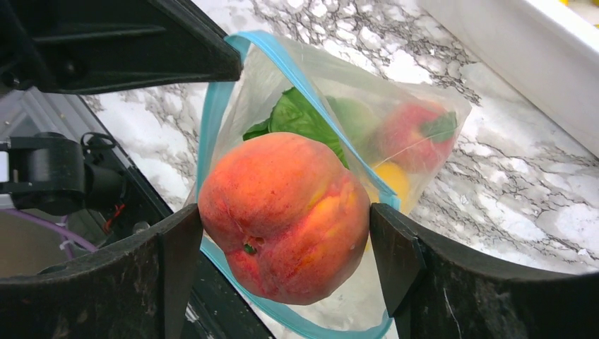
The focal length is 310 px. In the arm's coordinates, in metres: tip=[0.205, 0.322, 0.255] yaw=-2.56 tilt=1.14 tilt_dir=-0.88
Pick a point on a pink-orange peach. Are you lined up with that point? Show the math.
Pink-orange peach: at (283, 201)
Spot straight below the gripper: (287, 209)
Gap right in the image ≈ 0.008 m
Gap up in the image ≈ -0.001 m
Image right, in the arm's axes = (cos(yaw), sin(yaw)) = (cos(-2.56), sin(-2.56)) = (-0.836, -0.549)
Image up, in the arm's axes = (-sin(yaw), cos(yaw)) = (0.549, -0.836)
Move = gap right · image right + gap up · image up = 0.008 · (-0.836, -0.549) + (-0.001) · (0.549, -0.836) = (-0.007, -0.004) m
Goal = tip + move = (0.205, 0.322) + (-0.007, -0.004) = (0.198, 0.318) m
Length of the move = √((-0.007)² + (-0.004)²) = 0.008 m
Lined up (within 0.02 m)? 0.008 < 0.02, so yes
